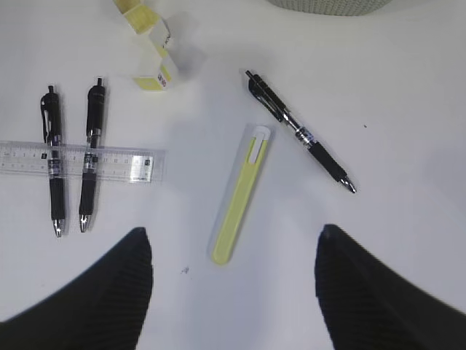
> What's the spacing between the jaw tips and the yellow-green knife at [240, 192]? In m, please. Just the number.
0.196
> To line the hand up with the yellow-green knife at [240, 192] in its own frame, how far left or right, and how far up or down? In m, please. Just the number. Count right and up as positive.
(0.012, -0.084)
